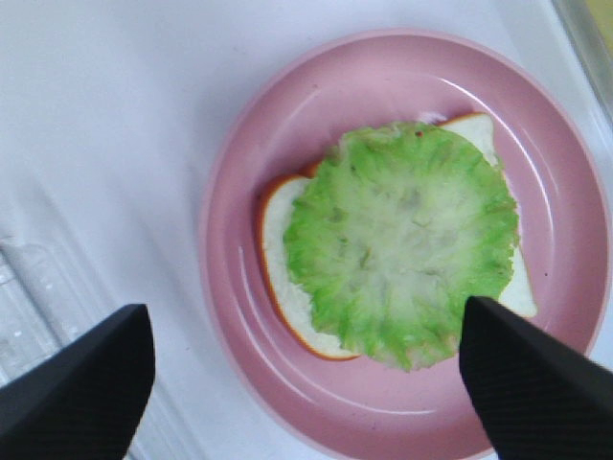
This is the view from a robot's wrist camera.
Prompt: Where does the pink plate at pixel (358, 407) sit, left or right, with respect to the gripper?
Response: right

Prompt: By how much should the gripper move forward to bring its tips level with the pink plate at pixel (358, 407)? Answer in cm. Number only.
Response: 8.9

